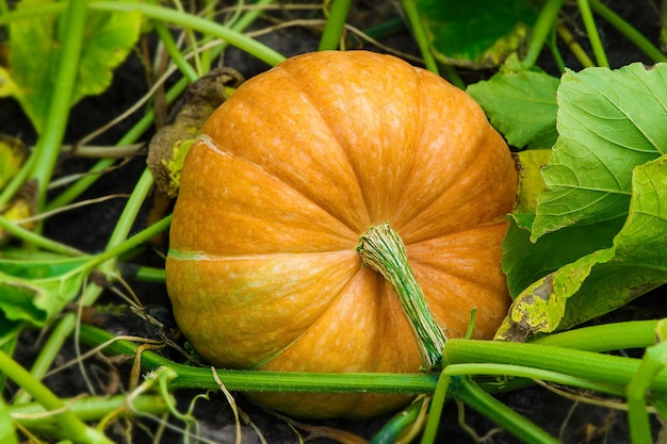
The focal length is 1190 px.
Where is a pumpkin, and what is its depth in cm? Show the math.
Pixel: (316, 220)
Edges: (205, 358), (464, 93)
Span in pixels = √((464 − 205)² + (358 − 93)²) = 371 px
Physical span ≈ 24.9 cm
Distance from the camera = focal length × physical span ÷ span in pixels = 1190 × 24.9 ÷ 371 = 79.9 cm
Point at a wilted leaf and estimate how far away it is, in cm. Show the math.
Pixel: (188, 127)
Edges: (156, 183), (224, 68)
Span in pixels = √((224 − 156)² + (183 − 68)²) = 134 px
Physical span ≈ 10.5 cm
Distance from the camera = focal length × physical span ÷ span in pixels = 1190 × 10.5 ÷ 134 = 93.2 cm
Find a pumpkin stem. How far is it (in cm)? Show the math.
Pixel: (405, 286)
Edges: (372, 227), (440, 363)
Span in pixels = √((440 − 372)² + (363 − 227)²) = 152 px
Physical span ≈ 9.9 cm
Distance from the camera = focal length × physical span ÷ span in pixels = 1190 × 9.9 ÷ 152 = 77.5 cm
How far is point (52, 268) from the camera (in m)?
0.88
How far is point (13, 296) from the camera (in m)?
0.85
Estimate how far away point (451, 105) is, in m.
0.82
